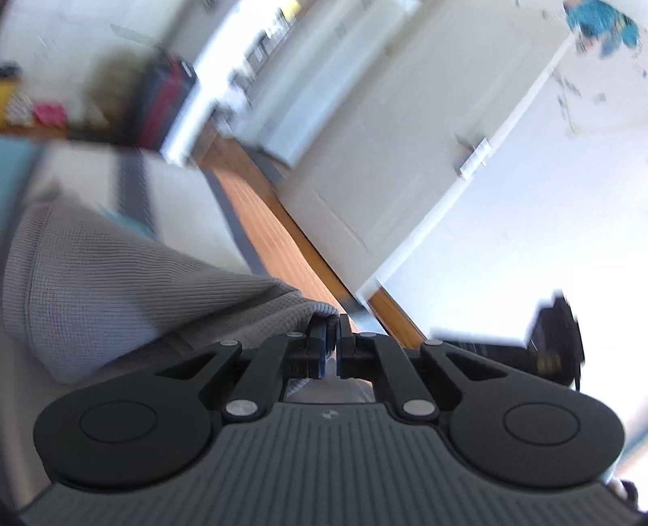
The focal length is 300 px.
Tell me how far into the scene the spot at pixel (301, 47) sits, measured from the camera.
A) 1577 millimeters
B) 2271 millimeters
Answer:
B)
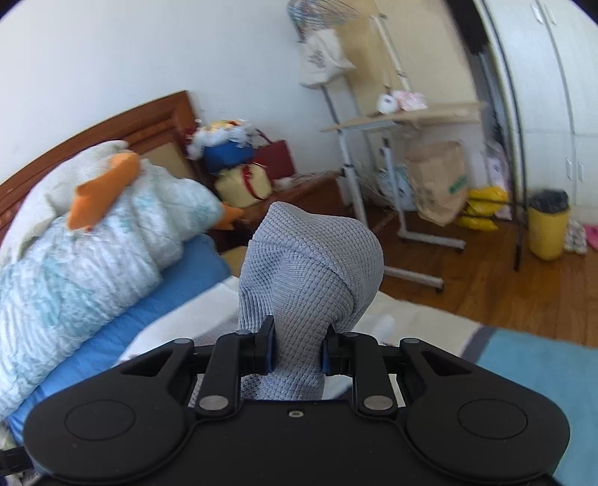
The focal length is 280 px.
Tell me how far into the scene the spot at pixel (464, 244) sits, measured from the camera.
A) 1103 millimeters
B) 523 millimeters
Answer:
A)
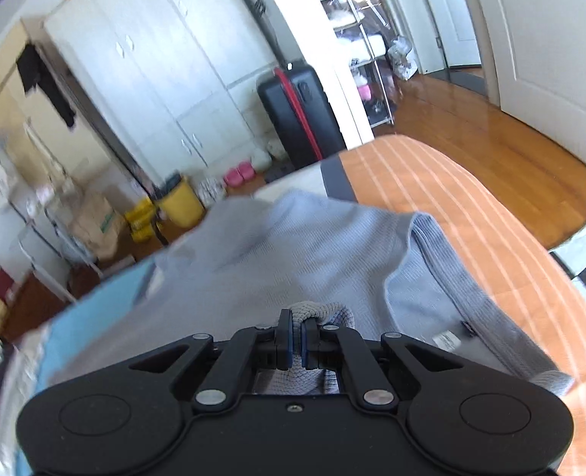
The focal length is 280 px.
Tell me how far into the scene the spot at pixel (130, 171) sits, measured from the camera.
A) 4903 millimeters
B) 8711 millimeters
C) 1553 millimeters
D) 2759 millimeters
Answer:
C)
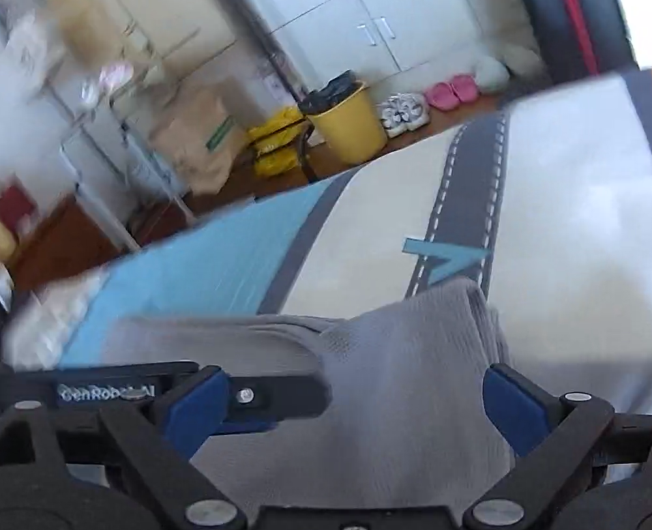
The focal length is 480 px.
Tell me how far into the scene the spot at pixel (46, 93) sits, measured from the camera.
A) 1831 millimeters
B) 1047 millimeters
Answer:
A)
